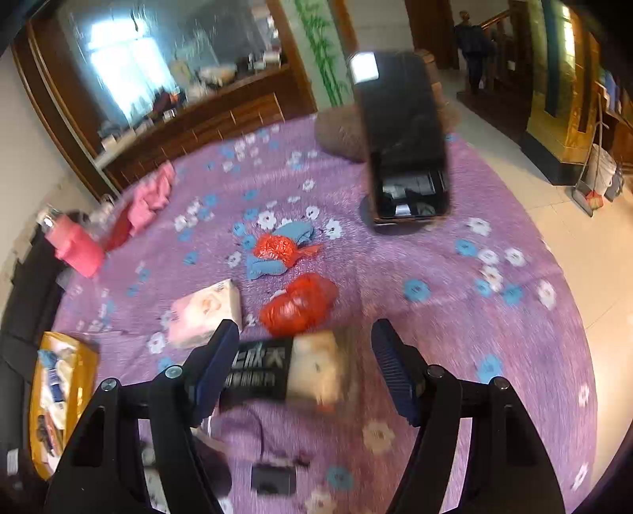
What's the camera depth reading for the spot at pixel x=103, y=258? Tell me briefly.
The distance from the camera to the spot at pixel x=103, y=258 is 0.39 metres.
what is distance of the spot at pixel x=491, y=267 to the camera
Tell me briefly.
The spot at pixel x=491, y=267 appears at a camera distance of 0.17 metres.
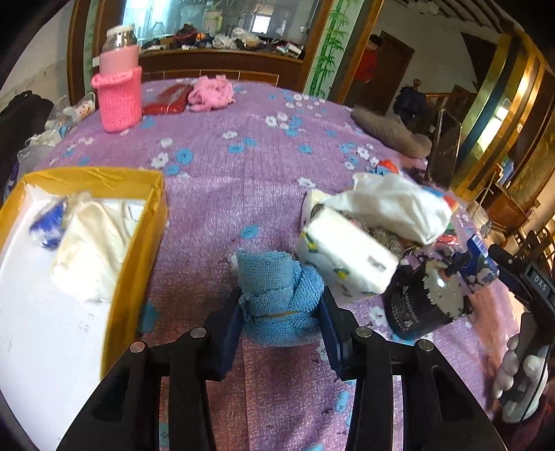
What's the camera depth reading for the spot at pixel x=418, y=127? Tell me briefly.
The distance from the camera to the spot at pixel x=418, y=127 is 2.43 metres.
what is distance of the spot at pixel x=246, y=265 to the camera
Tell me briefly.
The spot at pixel x=246, y=265 appears at a camera distance of 0.10 metres.
